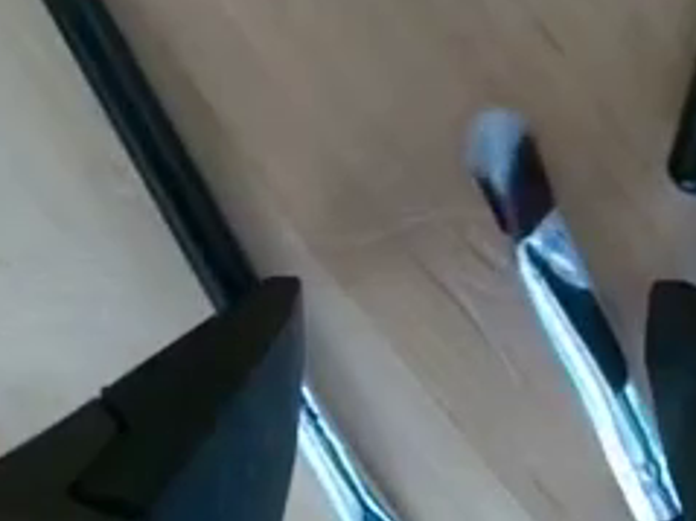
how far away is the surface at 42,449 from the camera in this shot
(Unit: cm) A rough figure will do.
The depth is 7 centimetres.
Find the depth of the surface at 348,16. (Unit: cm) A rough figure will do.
Maybe 10 centimetres.
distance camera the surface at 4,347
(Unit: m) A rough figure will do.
Around 0.13 metres.
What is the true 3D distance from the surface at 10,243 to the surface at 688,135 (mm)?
approx 83 millimetres
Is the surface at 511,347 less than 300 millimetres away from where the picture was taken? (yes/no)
Yes.
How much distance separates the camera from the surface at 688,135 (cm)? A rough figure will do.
That's 10 centimetres.
